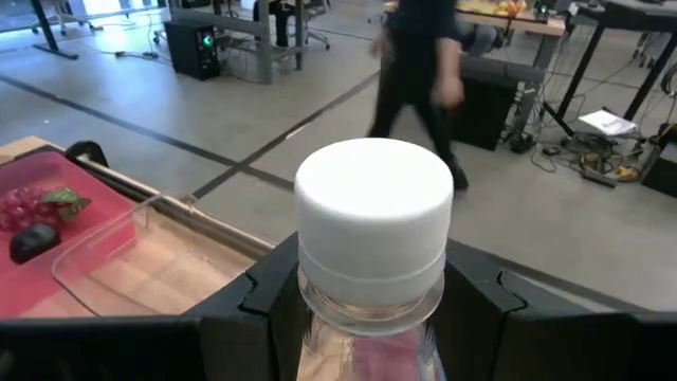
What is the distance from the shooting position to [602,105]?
3.078m

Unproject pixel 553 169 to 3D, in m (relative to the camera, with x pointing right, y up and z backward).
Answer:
(1.524, 0.122, -2.402)

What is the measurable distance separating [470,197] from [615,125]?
4.997 ft

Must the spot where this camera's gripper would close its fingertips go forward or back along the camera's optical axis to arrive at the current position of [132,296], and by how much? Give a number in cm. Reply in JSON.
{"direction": "forward", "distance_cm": 33.1}

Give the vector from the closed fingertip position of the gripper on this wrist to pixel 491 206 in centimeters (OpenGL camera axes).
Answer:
(90.6, -9.8, -192.9)

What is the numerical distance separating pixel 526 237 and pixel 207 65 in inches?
123.80

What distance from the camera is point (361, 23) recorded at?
5265mm

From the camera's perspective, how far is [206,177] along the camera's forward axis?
209.9 cm

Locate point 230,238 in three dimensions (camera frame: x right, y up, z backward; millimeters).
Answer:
(-160, -77, -518)

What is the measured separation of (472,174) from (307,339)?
2.410 meters

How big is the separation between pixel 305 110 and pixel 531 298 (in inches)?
116.98

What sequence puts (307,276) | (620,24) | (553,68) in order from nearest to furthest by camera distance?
(307,276)
(620,24)
(553,68)

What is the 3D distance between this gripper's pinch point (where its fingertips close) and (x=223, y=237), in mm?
453

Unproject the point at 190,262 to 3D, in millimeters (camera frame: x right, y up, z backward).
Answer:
(-209, -108, -492)

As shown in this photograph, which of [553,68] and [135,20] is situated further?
[135,20]

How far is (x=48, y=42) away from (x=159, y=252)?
15.886 feet

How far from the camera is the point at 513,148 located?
257.3 centimetres

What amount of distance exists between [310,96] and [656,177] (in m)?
2.633

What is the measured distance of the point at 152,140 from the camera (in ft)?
7.978

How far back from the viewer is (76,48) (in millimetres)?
4013

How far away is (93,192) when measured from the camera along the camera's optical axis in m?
0.542

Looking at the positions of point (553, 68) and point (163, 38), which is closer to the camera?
point (553, 68)

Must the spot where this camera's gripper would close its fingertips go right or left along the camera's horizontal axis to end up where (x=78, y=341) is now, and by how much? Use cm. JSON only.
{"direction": "left", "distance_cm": 3.7}

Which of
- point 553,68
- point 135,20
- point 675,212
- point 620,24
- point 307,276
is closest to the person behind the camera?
point 307,276

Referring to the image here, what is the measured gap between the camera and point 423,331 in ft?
0.247

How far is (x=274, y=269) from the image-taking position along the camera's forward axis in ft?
0.253

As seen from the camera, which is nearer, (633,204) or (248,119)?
(633,204)
